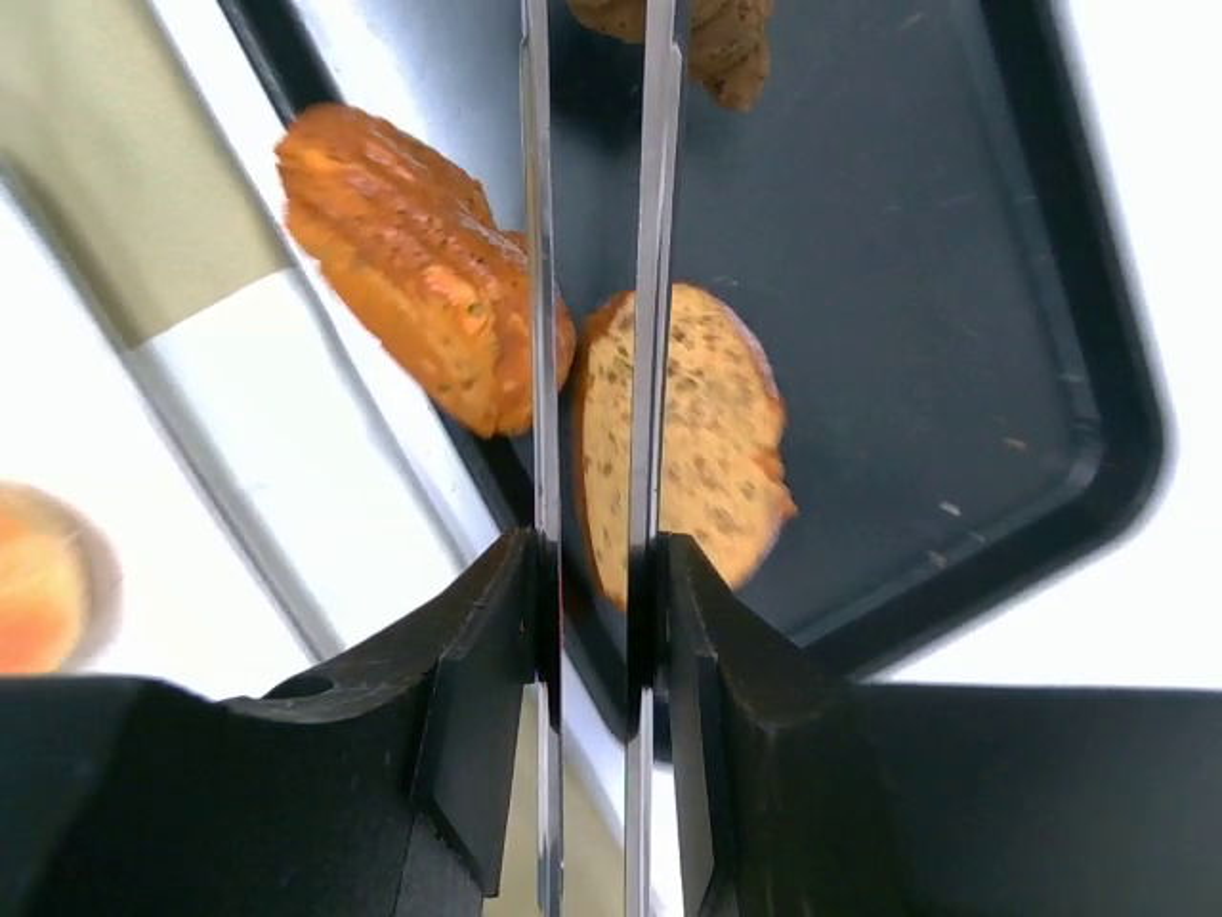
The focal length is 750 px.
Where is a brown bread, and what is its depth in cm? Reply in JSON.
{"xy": [405, 239], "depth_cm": 19.7}
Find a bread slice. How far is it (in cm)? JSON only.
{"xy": [728, 497], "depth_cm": 25.3}
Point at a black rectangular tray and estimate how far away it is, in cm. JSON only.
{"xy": [898, 220], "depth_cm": 27.0}
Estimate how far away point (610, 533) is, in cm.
24.7
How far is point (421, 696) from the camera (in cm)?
7.4
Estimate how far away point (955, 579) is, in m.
0.29
